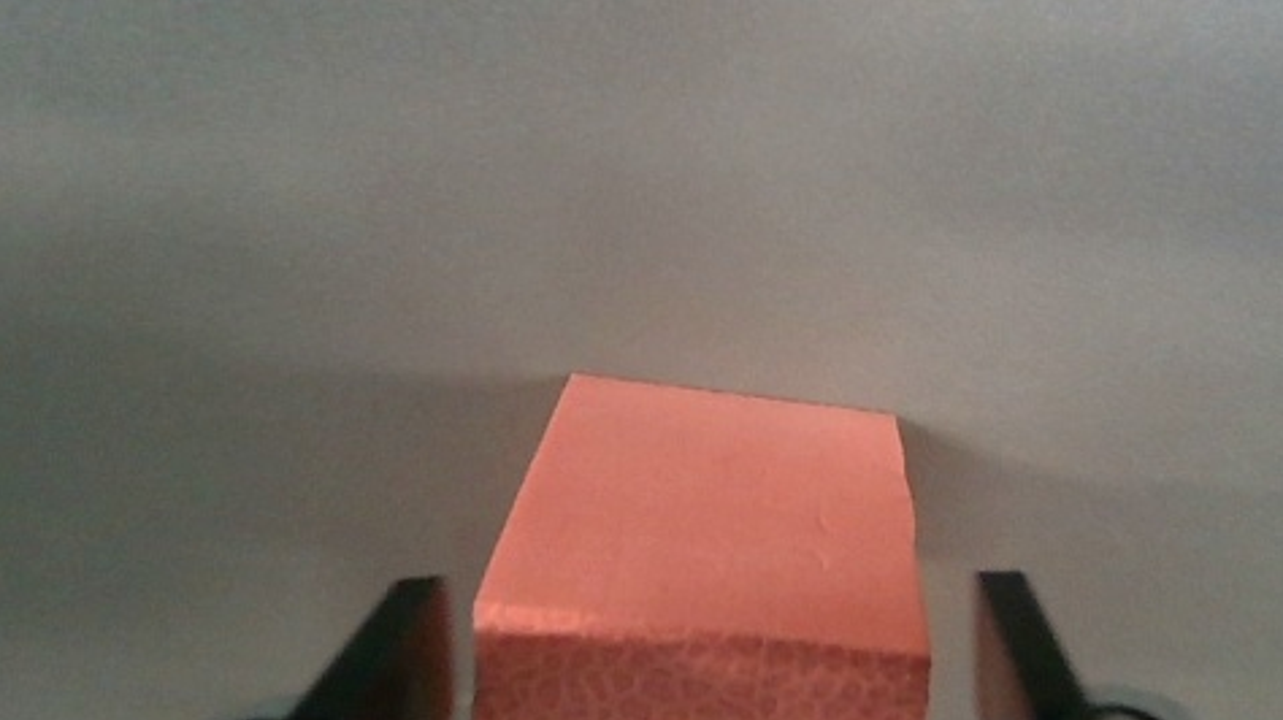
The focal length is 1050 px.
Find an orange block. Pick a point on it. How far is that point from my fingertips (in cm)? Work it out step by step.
Where the fingertips would meet: at (714, 599), depth ≈ 16.4 cm
Orange block: at (702, 607), depth ≈ 13.1 cm
Ahead = object depth - fingertip depth = 13.1 - 16.4 = -3.3 cm
Right of the fingertips ≈ 0.1 cm
Down from the fingertips ≈ -1.1 cm
Total distance = √(ahead² + right² + down²) = √((-3.3)² + 0.1² + (-1.1)²) = 3.5 cm
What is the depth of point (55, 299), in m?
0.18
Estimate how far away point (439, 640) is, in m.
0.15
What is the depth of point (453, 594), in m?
0.20
